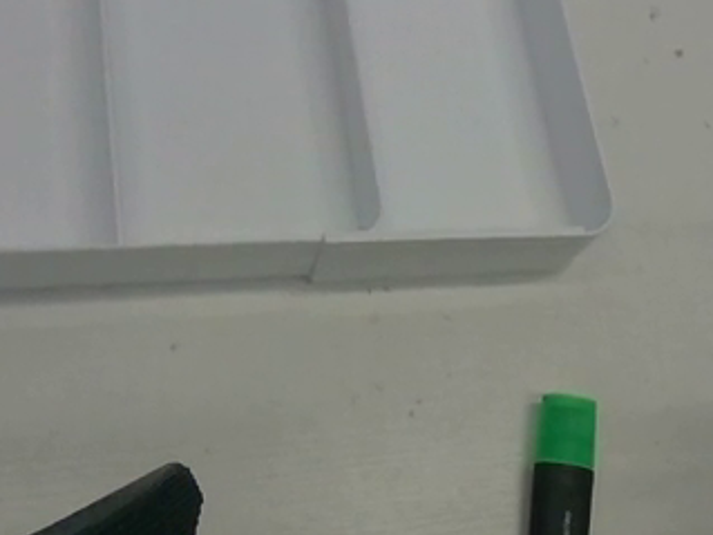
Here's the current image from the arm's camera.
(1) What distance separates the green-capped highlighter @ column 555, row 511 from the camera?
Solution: 35.2cm.
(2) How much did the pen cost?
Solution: Can't tell from the photo
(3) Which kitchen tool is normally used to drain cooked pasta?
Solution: A colander
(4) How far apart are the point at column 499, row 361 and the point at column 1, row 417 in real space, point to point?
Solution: I get 20.3cm.
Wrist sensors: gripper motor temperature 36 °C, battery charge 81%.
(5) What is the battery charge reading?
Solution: The battery charge reads 81%.
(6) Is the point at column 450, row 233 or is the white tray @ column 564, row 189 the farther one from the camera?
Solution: The white tray @ column 564, row 189, I'd say.
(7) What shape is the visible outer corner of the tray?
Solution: Rounded
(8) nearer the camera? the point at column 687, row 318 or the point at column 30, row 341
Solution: Closer: the point at column 30, row 341
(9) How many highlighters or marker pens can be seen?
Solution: Just one
